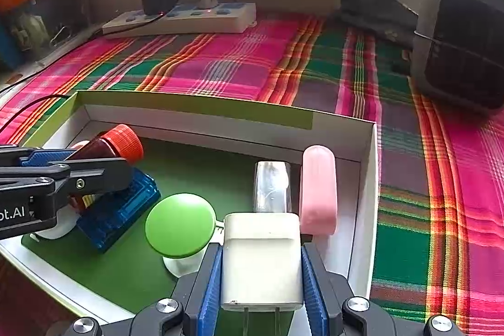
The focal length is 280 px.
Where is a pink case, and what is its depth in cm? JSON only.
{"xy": [318, 202], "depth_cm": 13.5}
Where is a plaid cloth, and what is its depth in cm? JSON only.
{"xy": [483, 234], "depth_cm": 14.1}
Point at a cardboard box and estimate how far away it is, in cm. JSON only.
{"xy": [272, 132], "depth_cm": 17.9}
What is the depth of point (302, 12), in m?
0.394
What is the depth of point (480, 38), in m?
0.167
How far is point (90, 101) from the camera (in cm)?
20.9
